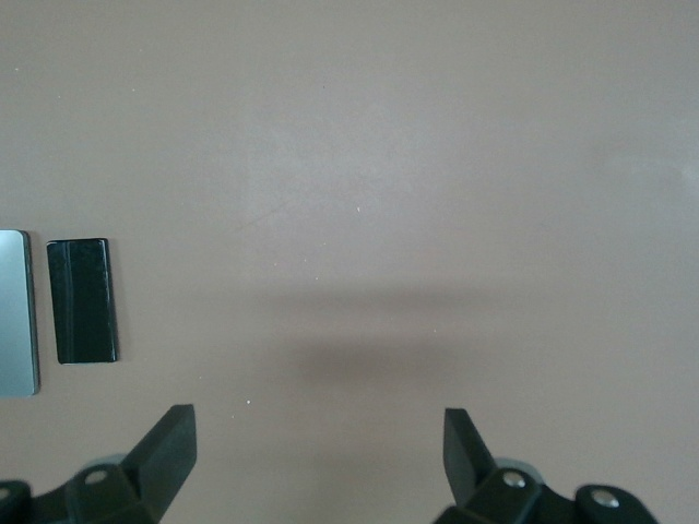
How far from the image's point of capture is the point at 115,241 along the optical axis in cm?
52.3

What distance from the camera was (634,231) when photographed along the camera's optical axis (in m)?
0.53

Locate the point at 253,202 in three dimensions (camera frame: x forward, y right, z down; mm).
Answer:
(519, -121, -75)

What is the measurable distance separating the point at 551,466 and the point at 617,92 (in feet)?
1.59

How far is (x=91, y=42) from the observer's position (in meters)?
0.50

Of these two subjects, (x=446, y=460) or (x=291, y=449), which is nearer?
(x=446, y=460)

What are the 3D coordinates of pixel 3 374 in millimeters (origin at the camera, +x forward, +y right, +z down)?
(531, -442, 141)

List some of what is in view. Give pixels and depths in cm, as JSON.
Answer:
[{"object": "black phone", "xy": [83, 300], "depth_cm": 52.6}]

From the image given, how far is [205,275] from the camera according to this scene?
0.53m

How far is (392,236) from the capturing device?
20.63 inches

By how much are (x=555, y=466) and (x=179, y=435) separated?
57.2 cm

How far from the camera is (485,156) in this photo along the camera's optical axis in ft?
1.69

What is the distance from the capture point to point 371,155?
51.4 centimetres

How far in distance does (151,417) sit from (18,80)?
1.462 ft

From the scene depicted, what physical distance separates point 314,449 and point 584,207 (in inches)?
18.20

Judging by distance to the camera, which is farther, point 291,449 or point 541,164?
point 291,449

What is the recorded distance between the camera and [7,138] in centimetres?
51.0

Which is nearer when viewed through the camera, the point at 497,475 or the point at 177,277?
the point at 497,475
